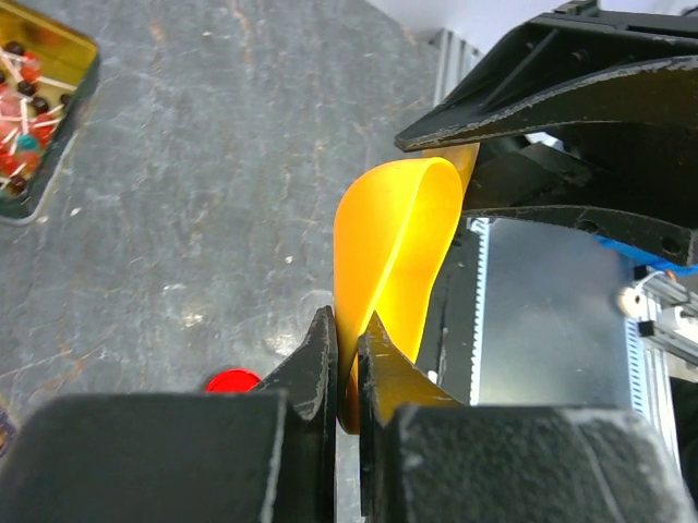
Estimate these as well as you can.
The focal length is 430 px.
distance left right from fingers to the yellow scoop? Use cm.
1.6cm to the right
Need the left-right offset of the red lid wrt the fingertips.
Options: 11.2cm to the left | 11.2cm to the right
11.2cm to the left
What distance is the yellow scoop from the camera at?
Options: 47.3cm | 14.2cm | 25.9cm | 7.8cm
14.2cm
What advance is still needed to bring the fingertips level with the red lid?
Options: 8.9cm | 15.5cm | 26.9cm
8.9cm
